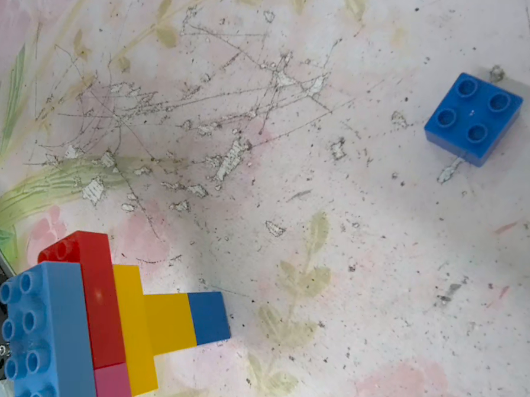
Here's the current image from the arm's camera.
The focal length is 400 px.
Which one, the red block at pixel (93, 332) or the loose blue brick at pixel (472, 119), is not the rightmost of the two? The red block
To help someone find the loose blue brick at pixel (472, 119), should I tell them to look right of the red block at pixel (93, 332) in the image? Yes
Sorting by position in the frame with the lowest in the image listed first, which of the loose blue brick at pixel (472, 119) or the red block at pixel (93, 332) comes first? The red block
